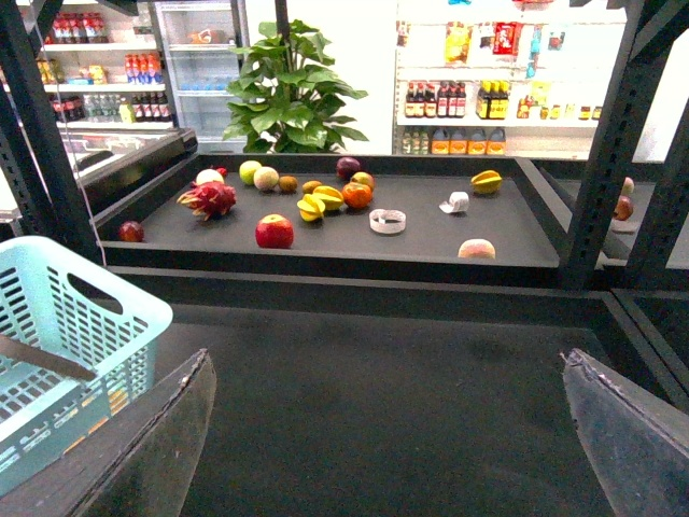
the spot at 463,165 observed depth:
5 ft
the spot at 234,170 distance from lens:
5 ft
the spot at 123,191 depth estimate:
4 ft
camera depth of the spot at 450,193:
4 ft
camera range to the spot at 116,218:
4 ft
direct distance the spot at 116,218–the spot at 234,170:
2 ft
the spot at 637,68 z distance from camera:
2 ft
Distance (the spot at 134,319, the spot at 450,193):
4 ft
